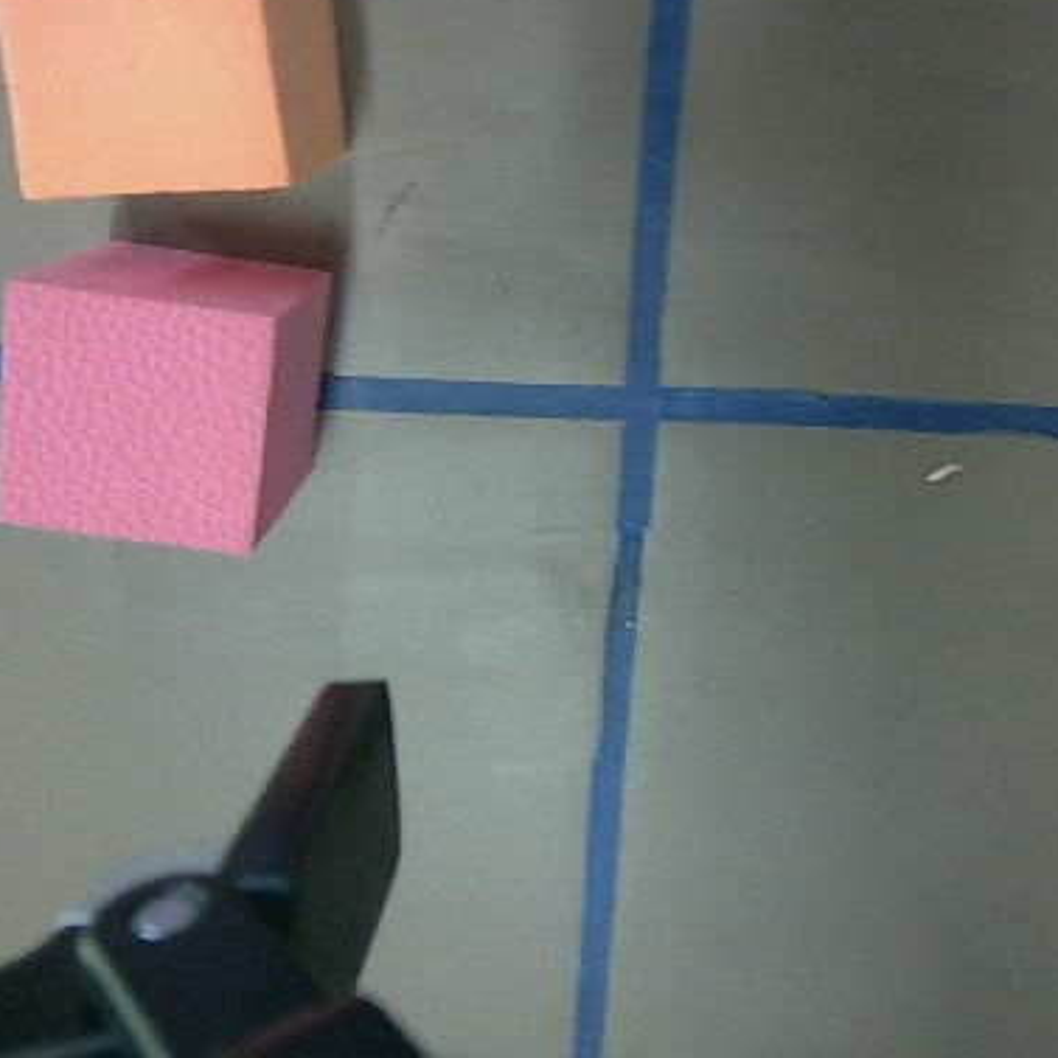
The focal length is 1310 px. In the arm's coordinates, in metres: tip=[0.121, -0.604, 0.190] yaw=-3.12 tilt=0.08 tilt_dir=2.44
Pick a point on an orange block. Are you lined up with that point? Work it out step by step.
Orange block: at (161, 18)
Spot straight below the gripper: (705, 324)
Offset right in the image ≈ -0.114 m
Offset up in the image ≈ 0.084 m
Image right, in the arm's axes = (cos(yaw), sin(yaw)) = (cos(-3.12), sin(-3.12)) = (-1.000, -0.022)
Image up, in the arm's axes = (-sin(yaw), cos(yaw)) = (0.022, -1.000)
Move = offset right · image right + offset up · image up = -0.114 · (-1.000, -0.022) + 0.084 · (0.022, -1.000) = (0.116, -0.081) m
New position = tip + move = (0.121, -0.604) + (0.116, -0.081) = (0.237, -0.685) m
Distance to move = √(0.116² + (-0.081)²) = 0.141 m
Lined up (within 0.02 m)? 0.141 ≥ 0.02, so no
